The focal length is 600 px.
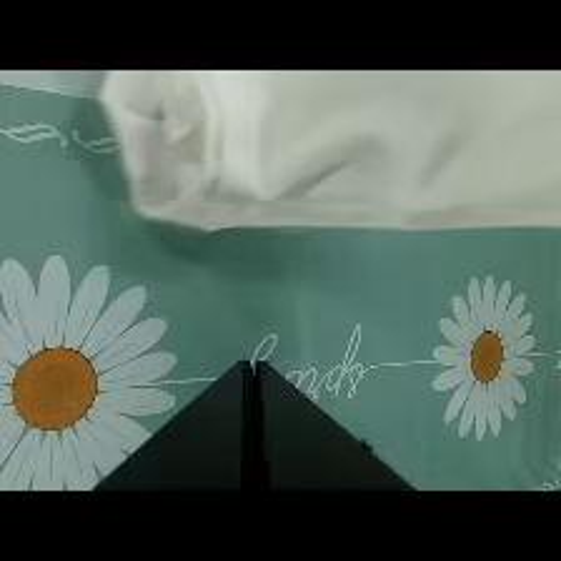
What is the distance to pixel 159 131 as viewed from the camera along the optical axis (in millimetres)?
294

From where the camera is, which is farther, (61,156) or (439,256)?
(439,256)

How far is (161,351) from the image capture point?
0.303 metres

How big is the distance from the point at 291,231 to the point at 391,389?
131mm

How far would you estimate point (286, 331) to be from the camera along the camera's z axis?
345mm

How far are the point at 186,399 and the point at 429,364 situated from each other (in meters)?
0.185

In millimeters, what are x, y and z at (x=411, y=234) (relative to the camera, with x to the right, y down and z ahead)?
(99, -37, 397)

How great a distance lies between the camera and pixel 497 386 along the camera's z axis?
18.00 inches

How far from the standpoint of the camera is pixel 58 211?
0.888ft

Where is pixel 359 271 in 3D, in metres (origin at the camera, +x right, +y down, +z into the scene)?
(0.061, -0.011, 0.373)

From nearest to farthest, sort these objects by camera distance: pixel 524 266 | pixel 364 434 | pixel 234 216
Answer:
pixel 234 216 < pixel 364 434 < pixel 524 266

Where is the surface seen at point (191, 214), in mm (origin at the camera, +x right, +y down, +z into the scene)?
(-36, -39, 307)

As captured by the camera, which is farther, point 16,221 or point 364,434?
point 364,434

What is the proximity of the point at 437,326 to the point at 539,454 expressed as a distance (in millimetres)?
173

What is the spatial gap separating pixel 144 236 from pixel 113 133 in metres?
0.050

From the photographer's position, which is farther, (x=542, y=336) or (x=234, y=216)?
(x=542, y=336)

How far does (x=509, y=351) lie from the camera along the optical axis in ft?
1.521

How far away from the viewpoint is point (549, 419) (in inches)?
19.65

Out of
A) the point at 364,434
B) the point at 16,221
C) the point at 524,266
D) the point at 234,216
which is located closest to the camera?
the point at 16,221

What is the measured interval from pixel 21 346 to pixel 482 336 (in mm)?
323

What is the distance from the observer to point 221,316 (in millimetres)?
321

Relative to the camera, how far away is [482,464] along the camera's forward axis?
0.453 meters

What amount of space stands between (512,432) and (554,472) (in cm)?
7.6
